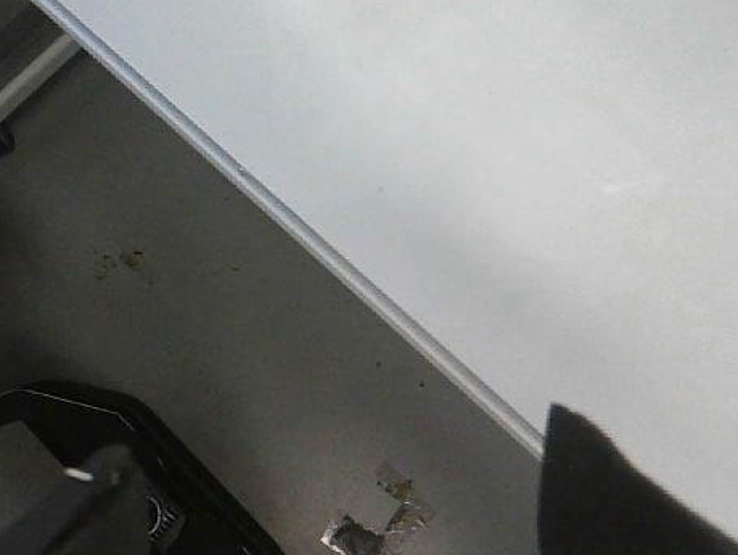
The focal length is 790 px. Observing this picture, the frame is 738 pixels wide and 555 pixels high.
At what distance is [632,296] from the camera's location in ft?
1.192

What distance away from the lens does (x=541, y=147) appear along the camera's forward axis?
353 mm

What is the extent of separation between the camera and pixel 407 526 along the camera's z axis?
1.066 metres

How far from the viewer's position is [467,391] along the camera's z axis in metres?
0.465

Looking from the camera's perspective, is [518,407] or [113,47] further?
[113,47]

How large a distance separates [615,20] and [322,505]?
2.905ft

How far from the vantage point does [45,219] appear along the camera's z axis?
119.2 cm

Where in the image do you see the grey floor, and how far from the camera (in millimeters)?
[224,333], 1141 millimeters

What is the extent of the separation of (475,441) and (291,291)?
0.334 metres

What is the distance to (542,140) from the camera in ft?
1.153

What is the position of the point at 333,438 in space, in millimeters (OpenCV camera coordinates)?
(-49, 224, 1099)

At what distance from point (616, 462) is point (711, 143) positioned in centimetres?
24.1

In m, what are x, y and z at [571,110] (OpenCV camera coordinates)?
(0.084, -0.070, 0.336)

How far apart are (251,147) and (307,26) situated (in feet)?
0.324

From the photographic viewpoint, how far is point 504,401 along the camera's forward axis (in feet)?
1.488

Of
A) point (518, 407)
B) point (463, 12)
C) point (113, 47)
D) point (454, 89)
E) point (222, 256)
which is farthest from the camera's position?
point (222, 256)

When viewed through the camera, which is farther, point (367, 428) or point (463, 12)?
point (367, 428)

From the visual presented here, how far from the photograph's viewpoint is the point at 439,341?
1.515ft
